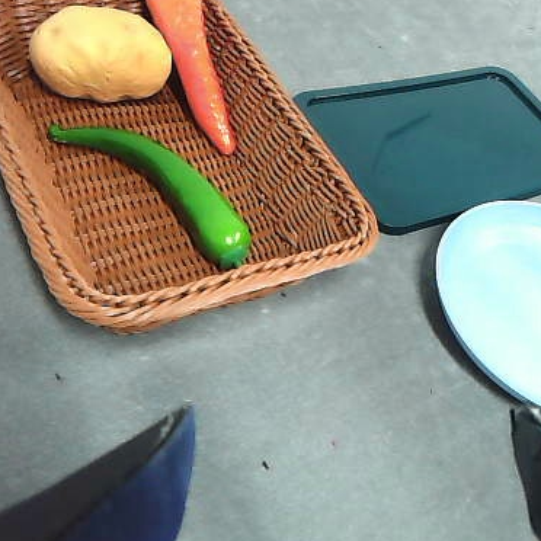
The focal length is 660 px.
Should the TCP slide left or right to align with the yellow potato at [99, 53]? left
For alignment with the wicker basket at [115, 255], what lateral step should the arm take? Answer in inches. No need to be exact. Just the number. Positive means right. -6
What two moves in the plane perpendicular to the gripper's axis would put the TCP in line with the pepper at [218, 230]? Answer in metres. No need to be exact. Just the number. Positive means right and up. [-0.08, -0.03]
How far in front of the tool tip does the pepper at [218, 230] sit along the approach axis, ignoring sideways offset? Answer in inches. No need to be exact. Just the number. 11
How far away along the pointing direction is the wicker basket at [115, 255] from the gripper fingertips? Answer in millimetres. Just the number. 275
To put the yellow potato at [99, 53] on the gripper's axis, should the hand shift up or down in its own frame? up
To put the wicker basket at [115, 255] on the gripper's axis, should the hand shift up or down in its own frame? down
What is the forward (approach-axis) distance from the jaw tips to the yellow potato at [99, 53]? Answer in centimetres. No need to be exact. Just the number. 36
